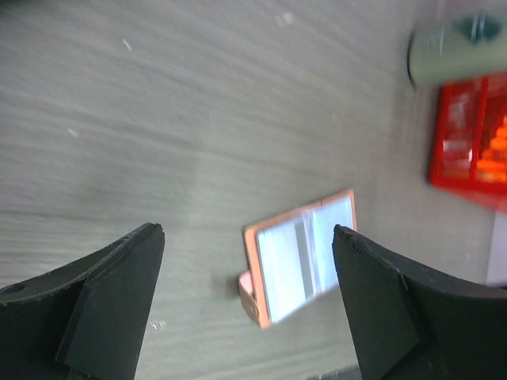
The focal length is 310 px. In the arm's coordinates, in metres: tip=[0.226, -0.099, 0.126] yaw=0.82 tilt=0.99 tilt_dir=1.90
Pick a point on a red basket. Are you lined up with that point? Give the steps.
Red basket: pixel (469, 160)
Going straight down, the gripper lands at: (162, 209)
Error right in the picture: about 0.419 m
Error up in the picture: about 0.049 m
Picture right, in the arm's axes = (cos(yaw), sin(yaw)) = (cos(0.82), sin(0.82)) = (0.682, 0.731)
Picture up, in the arm's axes = (-sin(yaw), cos(yaw)) = (-0.731, 0.682)
Move = error right * picture right + error up * picture up = 0.419 * (0.682, 0.731) + 0.049 * (-0.731, 0.682) = (0.250, 0.340) m
Target = tip + move = (0.226, -0.099) + (0.250, 0.340) = (0.476, 0.241) m
Length of the move = sqrt(0.250^2 + 0.340^2) = 0.422 m
Lined up (within 0.02 m)? 0.422 >= 0.02, so no
